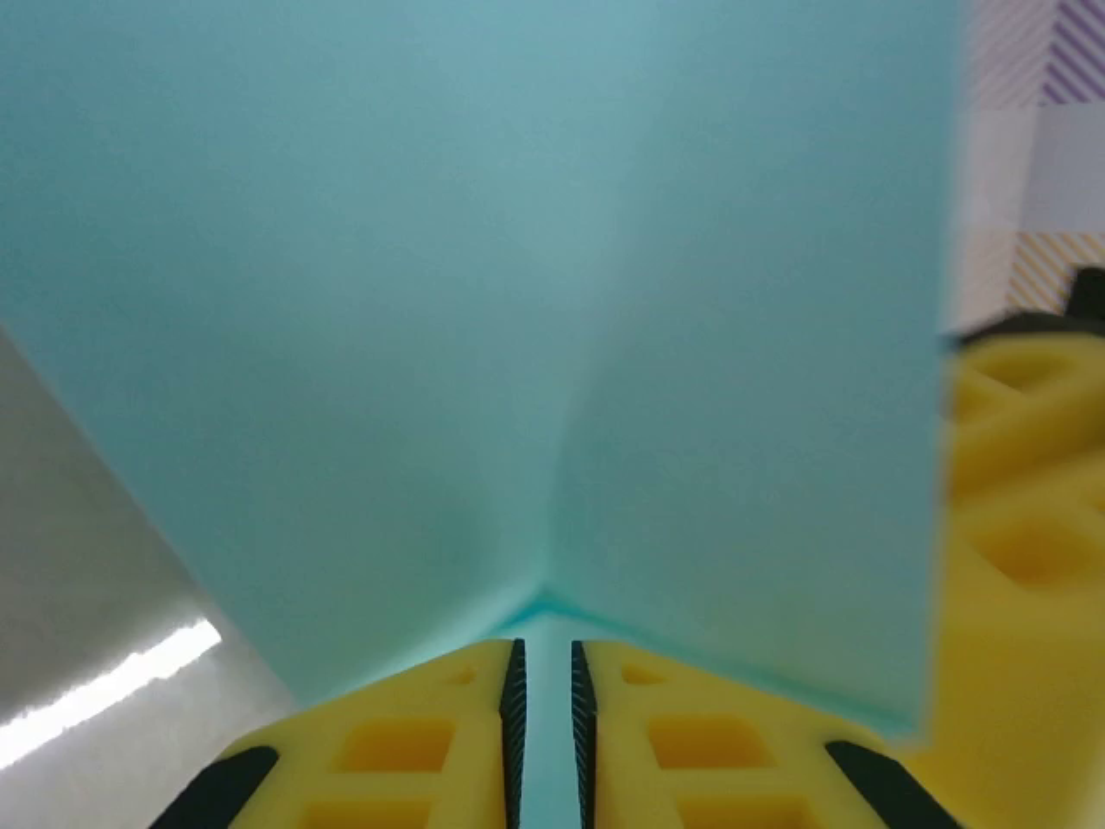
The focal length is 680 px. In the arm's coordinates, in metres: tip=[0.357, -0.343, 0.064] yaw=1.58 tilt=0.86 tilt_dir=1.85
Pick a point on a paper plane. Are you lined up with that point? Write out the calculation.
Paper plane: at (520, 311)
Where the gripper would land if lowered vertically: (372, 577)
Gap right in the picture ~ 0.036 m
Gap up in the picture ~ 0.044 m
Picture right, in the arm's axes = (cos(yaw), sin(yaw)) = (cos(1.58), sin(1.58)) = (-0.009, 1.000)
Picture up, in the arm's axes = (-sin(yaw), cos(yaw)) = (-1.000, -0.009)
Move = gap right * picture right + gap up * picture up = 0.036 * (-0.009, 1.000) + 0.044 * (-1.000, -0.009) = (-0.044, 0.036) m
Target = tip + move = (0.357, -0.343) + (-0.044, 0.036) = (0.313, -0.307) m
Length of the move = sqrt((-0.044)**2 + 0.036**2) = 0.057 m
Lined up (within 0.02 m)? 0.057 >= 0.02, so no
